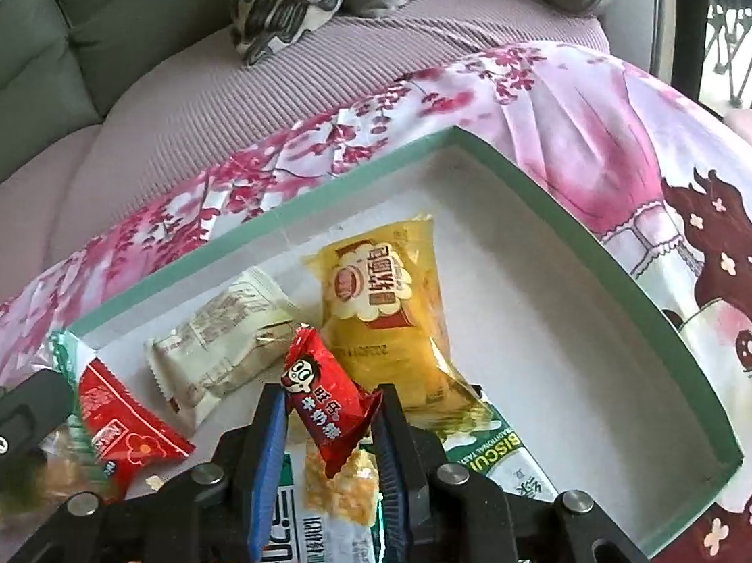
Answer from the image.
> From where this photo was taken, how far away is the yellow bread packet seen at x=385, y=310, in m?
Around 0.137 m.
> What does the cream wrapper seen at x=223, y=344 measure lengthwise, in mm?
Around 84 mm.
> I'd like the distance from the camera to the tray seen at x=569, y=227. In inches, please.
Around 6.5 in.
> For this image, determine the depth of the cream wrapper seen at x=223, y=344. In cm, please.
Around 19.8 cm.
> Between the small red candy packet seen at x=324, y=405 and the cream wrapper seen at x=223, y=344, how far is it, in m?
Around 0.100 m.
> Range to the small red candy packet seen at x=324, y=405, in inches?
Around 4.4 in.
